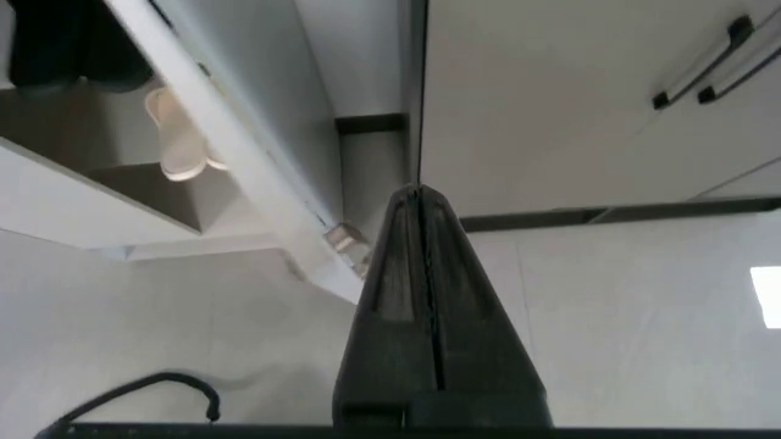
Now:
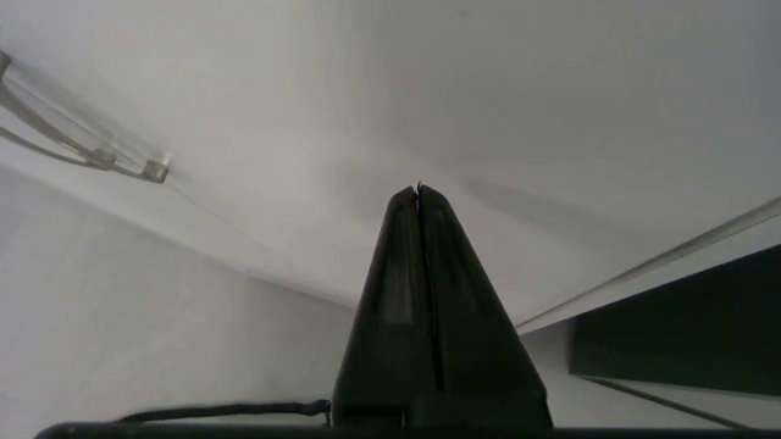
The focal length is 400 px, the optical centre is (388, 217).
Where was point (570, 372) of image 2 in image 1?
hidden
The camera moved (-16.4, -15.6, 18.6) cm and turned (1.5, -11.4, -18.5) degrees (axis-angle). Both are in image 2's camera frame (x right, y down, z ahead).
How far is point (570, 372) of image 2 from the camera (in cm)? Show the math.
In image 1: hidden, so can't triangulate
Depth ≈ 81.1 cm
